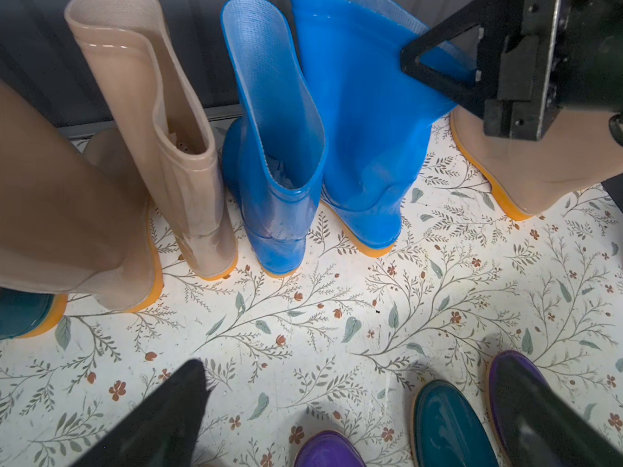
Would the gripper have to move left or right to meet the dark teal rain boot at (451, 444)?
Right.
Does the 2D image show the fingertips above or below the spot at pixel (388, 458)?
Above.
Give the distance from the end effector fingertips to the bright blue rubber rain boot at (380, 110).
20.4 cm.
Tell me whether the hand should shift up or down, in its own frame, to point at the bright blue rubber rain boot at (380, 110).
Up.
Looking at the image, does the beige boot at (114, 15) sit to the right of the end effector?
No.
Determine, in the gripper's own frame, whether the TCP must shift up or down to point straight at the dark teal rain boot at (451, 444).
Down.
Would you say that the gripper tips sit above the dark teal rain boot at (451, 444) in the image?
Yes.
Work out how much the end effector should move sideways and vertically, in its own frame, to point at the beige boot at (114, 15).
Left: 16.1 cm; up: 9.5 cm.
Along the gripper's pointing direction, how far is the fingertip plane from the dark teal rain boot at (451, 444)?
11.9 cm.
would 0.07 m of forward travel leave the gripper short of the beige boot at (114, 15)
Yes.
